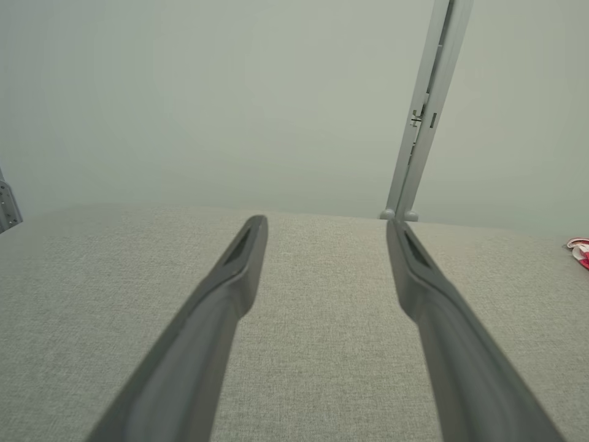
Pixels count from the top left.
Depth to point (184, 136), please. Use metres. That's 0.669m.
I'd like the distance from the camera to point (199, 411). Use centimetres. 6.0cm.
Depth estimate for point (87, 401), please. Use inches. Estimated at 7.9in.
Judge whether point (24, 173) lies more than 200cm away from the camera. nope
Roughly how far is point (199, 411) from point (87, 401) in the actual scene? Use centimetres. Roughly 20.0cm in a straight line.
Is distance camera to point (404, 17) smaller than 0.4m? nope
